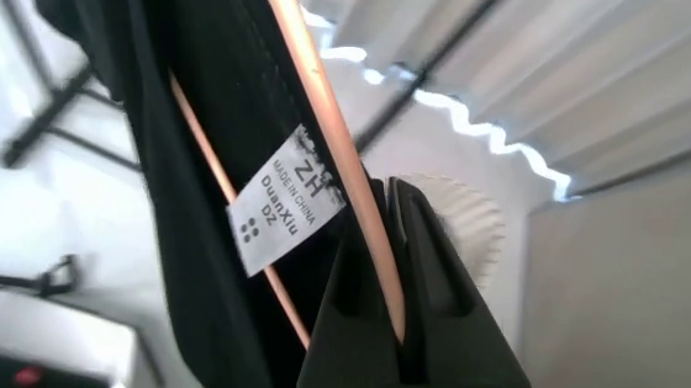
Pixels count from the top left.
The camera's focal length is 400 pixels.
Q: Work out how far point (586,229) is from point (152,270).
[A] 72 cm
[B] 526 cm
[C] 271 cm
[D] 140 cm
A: D
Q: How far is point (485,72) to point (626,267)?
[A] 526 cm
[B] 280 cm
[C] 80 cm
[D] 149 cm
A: C
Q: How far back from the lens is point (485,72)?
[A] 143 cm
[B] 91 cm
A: A
